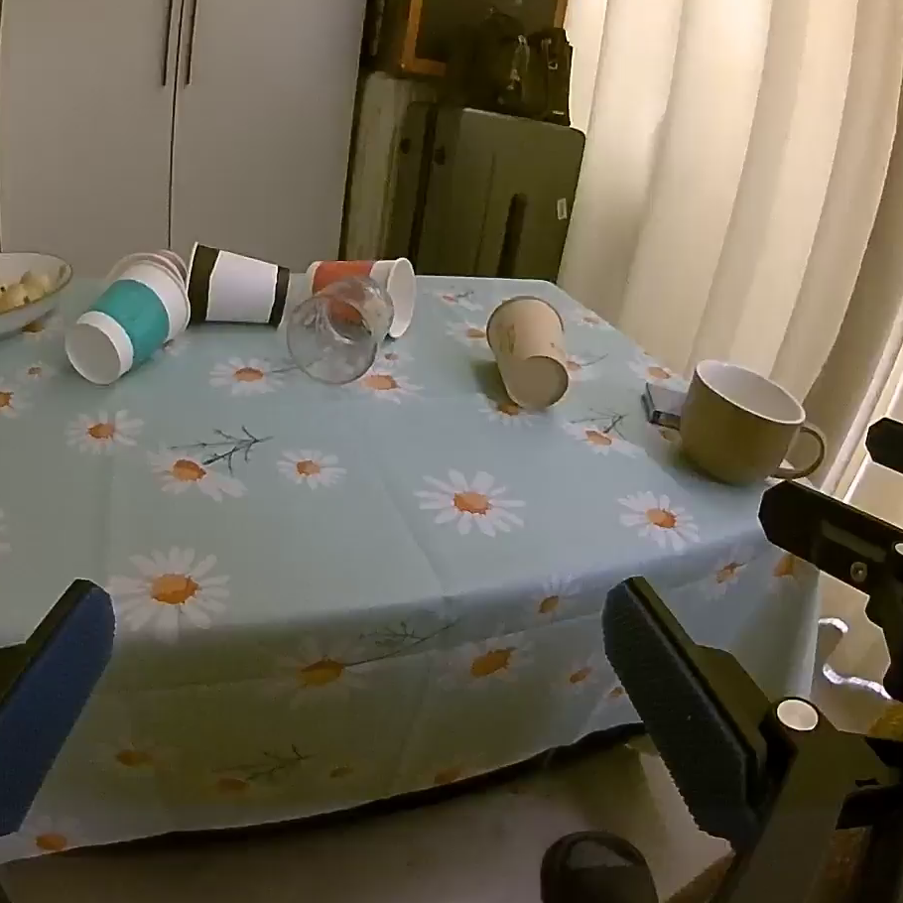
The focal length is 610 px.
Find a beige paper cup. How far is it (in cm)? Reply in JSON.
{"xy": [525, 352], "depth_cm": 46.1}
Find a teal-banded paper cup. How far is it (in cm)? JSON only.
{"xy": [122, 333], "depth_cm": 42.1}
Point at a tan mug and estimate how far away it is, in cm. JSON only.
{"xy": [740, 422], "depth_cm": 37.8}
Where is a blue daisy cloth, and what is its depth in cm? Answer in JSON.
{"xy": [259, 505], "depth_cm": 34.5}
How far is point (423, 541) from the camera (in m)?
0.335
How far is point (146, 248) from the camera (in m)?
1.621
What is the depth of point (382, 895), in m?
0.463
